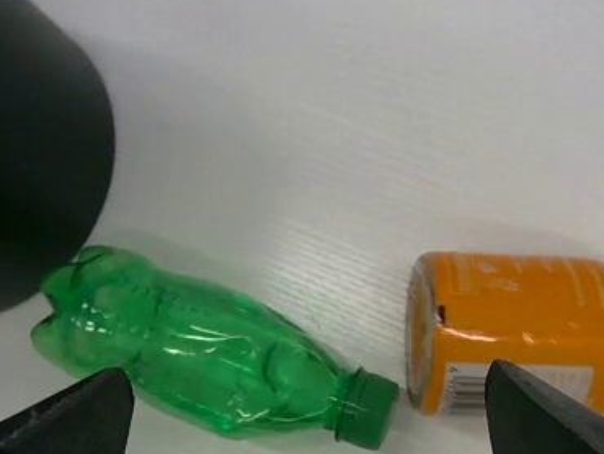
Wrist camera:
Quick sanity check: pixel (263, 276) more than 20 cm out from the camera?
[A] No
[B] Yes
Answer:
[B]
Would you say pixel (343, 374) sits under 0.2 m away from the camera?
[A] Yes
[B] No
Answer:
[B]
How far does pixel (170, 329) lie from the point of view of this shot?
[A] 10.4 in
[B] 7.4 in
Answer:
[A]
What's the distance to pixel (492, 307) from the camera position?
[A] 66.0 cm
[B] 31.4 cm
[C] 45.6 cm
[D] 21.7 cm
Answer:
[D]
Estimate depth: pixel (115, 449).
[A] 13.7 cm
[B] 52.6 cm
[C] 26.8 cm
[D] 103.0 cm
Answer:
[A]
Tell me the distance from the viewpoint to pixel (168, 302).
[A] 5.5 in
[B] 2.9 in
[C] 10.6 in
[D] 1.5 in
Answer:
[C]
